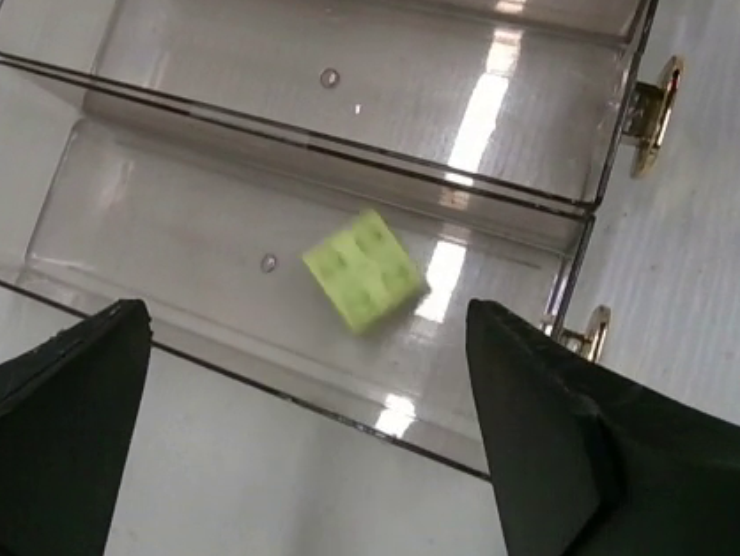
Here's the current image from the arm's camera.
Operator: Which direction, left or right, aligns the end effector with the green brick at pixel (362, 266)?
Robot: right
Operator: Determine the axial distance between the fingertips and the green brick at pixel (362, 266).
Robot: 2.7 in
